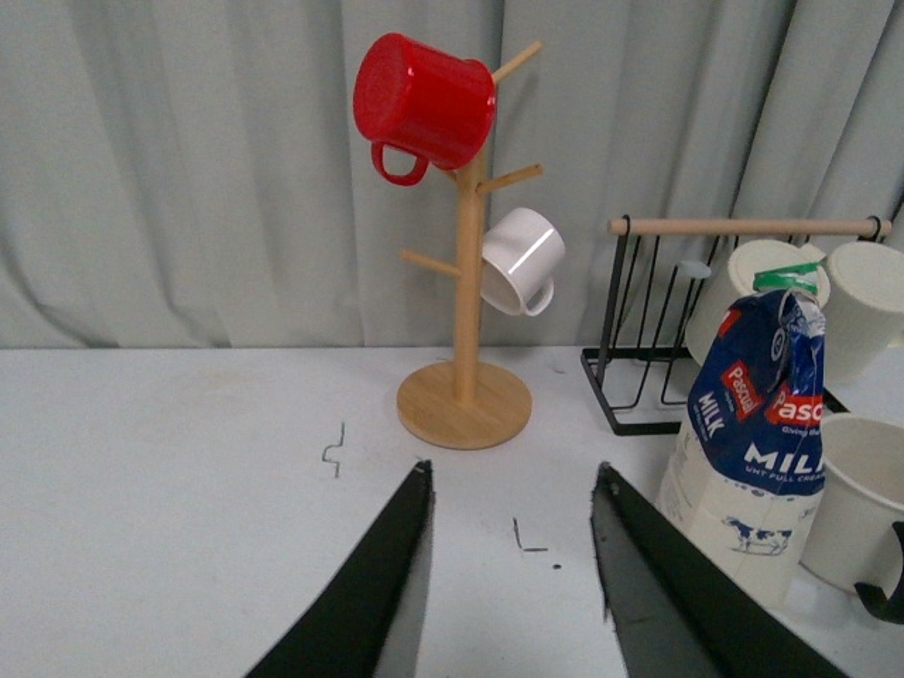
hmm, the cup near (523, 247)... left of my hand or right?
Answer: From the hand's current position, the cup near (523, 247) is to the right.
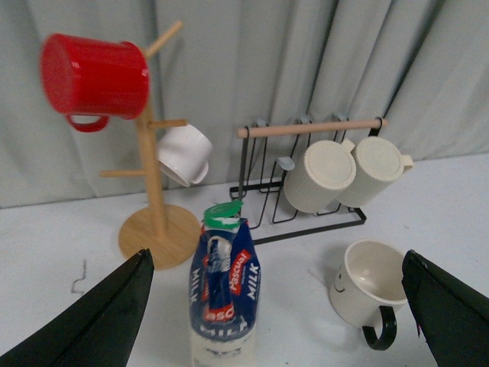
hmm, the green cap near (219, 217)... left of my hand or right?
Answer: From the hand's current position, the green cap near (219, 217) is to the left.
